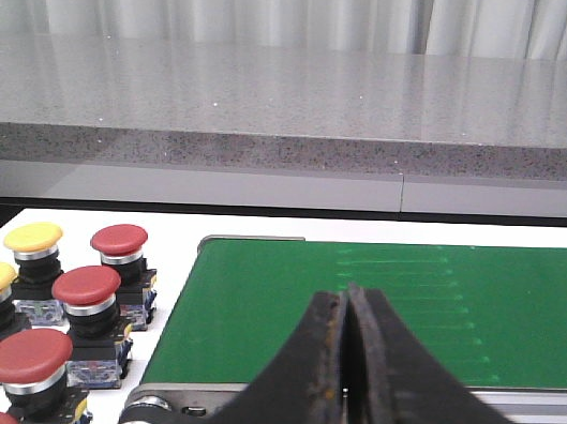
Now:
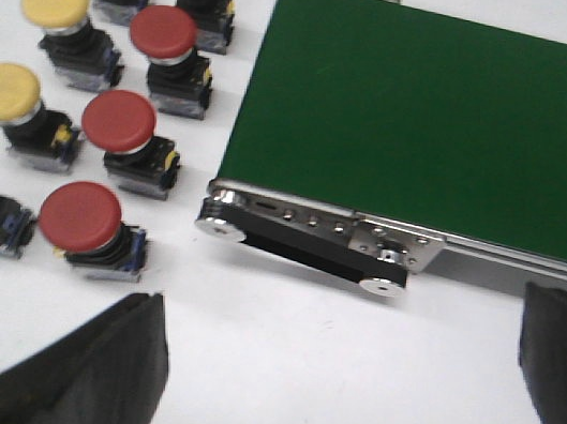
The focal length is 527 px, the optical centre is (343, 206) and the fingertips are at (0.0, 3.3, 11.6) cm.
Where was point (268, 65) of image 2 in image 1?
[189, 297]
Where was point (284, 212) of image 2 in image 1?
[214, 411]
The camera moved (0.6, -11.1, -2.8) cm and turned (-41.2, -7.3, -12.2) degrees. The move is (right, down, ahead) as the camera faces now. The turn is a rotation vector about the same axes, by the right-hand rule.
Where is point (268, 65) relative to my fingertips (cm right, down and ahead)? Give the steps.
In image 1: (189, 297)
Lens distortion: small
With the camera's turn undone = (189, 297) rotated by (41.2, 7.3, 12.2) degrees = (270, -145)
Disparity in y = -145 - 65 = -210 px
Pixels from centre = -145 - 206 = -351 px
Depth = (focal length * move down - pixels from centre * move ahead) / disparity = (527 * (-11.1) - (-351) * (-2.8)) / (-210) = (-5849.7 - 982.8) / (-210) = -6832.5 / (-210) = 32.5 cm
Right of the camera = (x - centre x) * depth / focal length = (268 - 343) * 32.5 / 527 = -4.6 cm
Down from the camera = (y - centre y) * depth / focal length = (65 - 206) * 32.5 / 527 = -8.7 cm
From the fingertips = (right, down, depth) - fingertips = (-4.6, -8.7, 32.5) - (0.0, 3.3, 11.6) = (-4.6, -12.0, 20.9) cm
Between the fingers? no
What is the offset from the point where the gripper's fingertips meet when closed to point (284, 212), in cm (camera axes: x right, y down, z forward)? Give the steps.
In image 1: (214, 411)
Lens distortion: small
With the camera's turn undone = (214, 411) rotated by (41.2, 7.3, 12.2) degrees = (287, -8)
Disparity in y = -8 - 212 = -220 px
Pixels from centre = -8 - 206 = -214 px
Depth = (focal length * move down - pixels from centre * move ahead) / disparity = (527 * (-11.1) - (-214) * (-2.8)) / (-220) = (-5849.7 - 599.2) / (-220) = -6448.9 / (-220) = 29.3 cm
Right of the camera = (x - centre x) * depth / focal length = (284 - 343) * 29.3 / 527 = -3.3 cm
Down from the camera = (y - centre y) * depth / focal length = (212 - 206) * 29.3 / 527 = 0.3 cm
From the fingertips = (right, down, depth) - fingertips = (-3.3, 0.3, 29.3) - (0.0, 3.3, 11.6) = (-3.3, -3.0, 17.7) cm
Between the fingers? no
